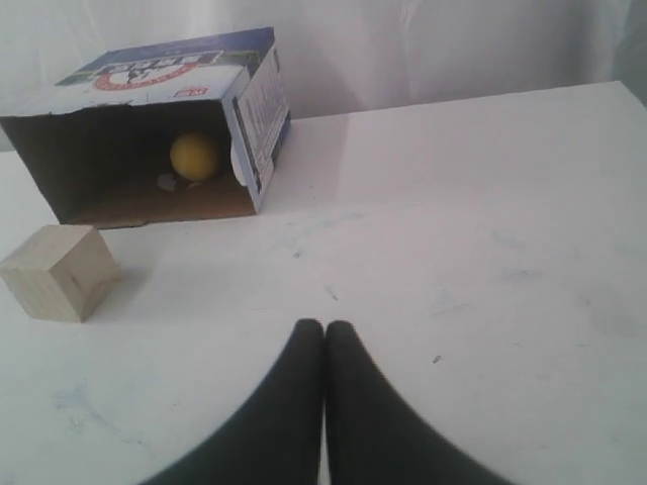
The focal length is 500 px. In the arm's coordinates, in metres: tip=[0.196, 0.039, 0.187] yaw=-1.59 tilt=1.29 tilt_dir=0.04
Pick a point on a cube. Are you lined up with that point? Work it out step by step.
Cube: at (59, 271)
Spot straight below the gripper: below the image
Error right in the image ~ -0.250 m
Error up in the image ~ 0.236 m
Image right, in the arm's axes = (cos(yaw), sin(yaw)) = (cos(-1.59), sin(-1.59)) = (-0.019, -1.000)
Image up, in the arm's axes = (-sin(yaw), cos(yaw)) = (1.000, -0.019)
Move = error right * image right + error up * image up = -0.250 * (-0.019, -1.000) + 0.236 * (1.000, -0.019) = (0.241, 0.246) m
Target = tip + move = (0.196, 0.039) + (0.241, 0.246) = (0.437, 0.285) m
Distance to move = sqrt(0.241**2 + 0.246**2) = 0.344 m
Lined up (within 0.02 m)? 0.344 >= 0.02, so no
